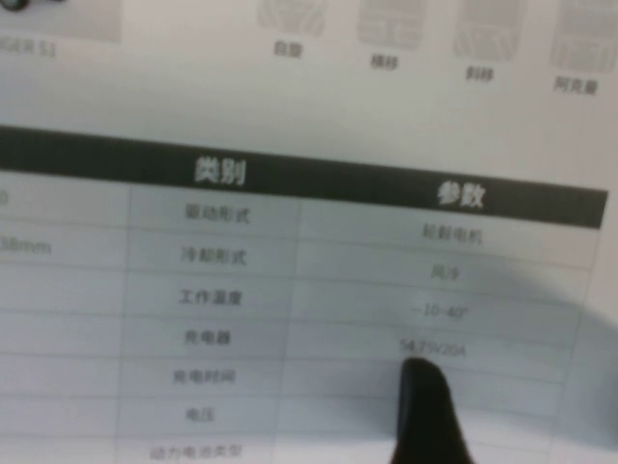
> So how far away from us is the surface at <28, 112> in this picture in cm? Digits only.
10.3
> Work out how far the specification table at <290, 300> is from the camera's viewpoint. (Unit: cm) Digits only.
11.2
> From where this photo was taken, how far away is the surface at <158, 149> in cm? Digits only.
10.5
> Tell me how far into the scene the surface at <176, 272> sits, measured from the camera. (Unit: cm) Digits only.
10.9
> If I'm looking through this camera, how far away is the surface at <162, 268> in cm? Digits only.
10.9
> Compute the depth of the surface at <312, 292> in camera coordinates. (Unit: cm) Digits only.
11.2
